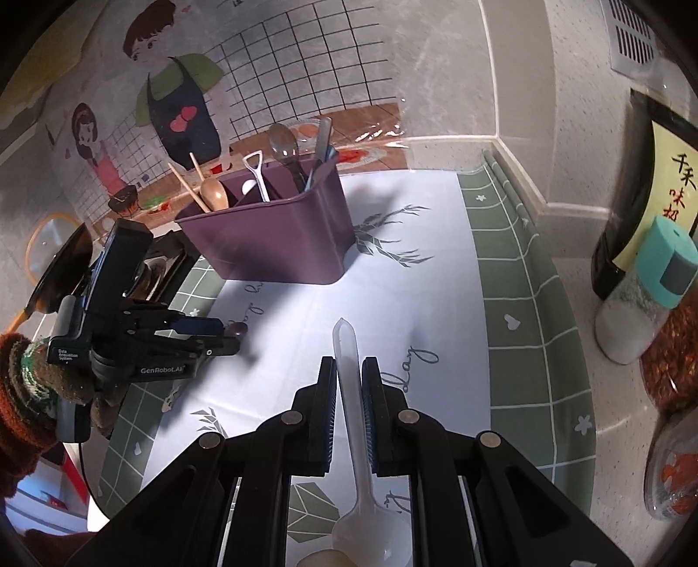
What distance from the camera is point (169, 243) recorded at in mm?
377

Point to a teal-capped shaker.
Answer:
[641, 292]

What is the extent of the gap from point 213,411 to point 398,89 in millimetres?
456

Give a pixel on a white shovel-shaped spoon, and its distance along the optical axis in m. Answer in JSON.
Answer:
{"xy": [258, 174], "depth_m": 0.263}

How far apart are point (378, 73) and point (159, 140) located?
0.470m

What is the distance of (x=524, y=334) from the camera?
183mm

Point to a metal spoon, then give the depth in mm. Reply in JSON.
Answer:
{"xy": [284, 145], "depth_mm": 235}

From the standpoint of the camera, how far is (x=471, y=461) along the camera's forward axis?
0.212 ft

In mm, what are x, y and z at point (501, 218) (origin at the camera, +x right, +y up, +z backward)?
(180, 92, -267)

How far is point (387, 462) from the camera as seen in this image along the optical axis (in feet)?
0.216

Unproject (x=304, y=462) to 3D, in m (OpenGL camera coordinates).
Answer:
(-0.013, -0.049, -0.067)

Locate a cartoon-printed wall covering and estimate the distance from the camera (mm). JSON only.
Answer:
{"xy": [174, 100], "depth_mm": 330}

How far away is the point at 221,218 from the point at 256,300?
0.100m

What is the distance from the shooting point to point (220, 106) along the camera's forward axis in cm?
34.6

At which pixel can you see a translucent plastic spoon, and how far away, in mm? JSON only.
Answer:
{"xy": [351, 392], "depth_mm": 121}

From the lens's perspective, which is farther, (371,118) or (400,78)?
(371,118)

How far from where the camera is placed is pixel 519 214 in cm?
22.9

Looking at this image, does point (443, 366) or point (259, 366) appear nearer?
point (443, 366)

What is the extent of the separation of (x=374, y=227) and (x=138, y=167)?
63.0cm

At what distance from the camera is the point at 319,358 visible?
0.222m

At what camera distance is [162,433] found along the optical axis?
20.2cm

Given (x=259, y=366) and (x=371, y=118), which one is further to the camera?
(x=371, y=118)
